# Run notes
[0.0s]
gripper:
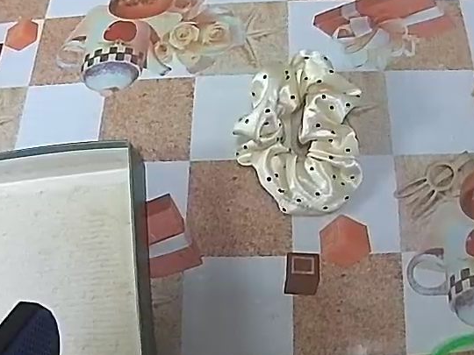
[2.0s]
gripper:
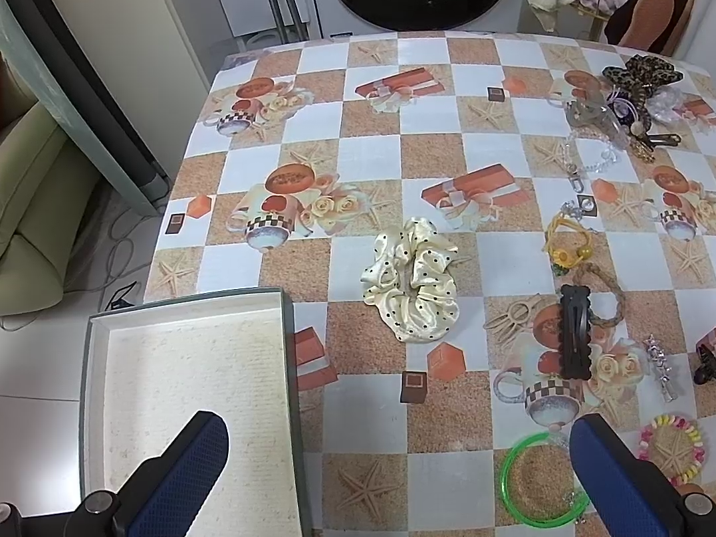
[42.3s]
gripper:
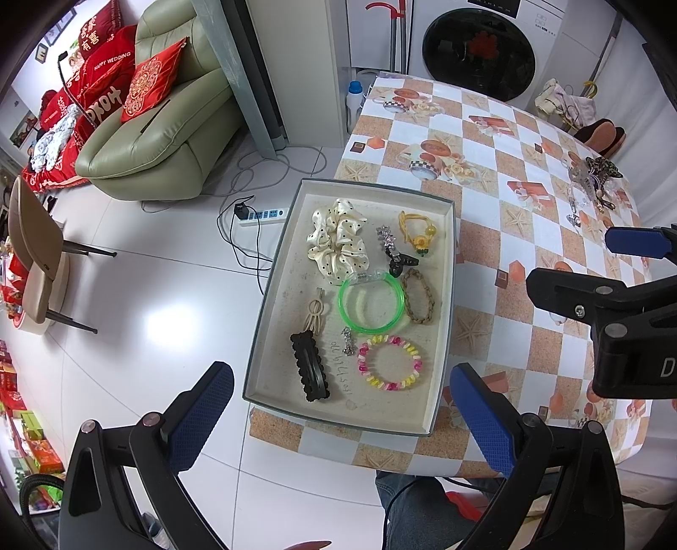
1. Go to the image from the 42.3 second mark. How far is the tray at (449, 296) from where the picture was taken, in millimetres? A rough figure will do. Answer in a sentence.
Measured from the camera, the tray at (449, 296) is 285 mm away.
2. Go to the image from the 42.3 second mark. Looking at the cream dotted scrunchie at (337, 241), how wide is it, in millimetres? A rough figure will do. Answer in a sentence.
The real width of the cream dotted scrunchie at (337, 241) is roughly 66 mm.
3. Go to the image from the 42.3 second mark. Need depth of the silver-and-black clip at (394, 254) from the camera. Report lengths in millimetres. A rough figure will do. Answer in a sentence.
The depth of the silver-and-black clip at (394, 254) is 299 mm.
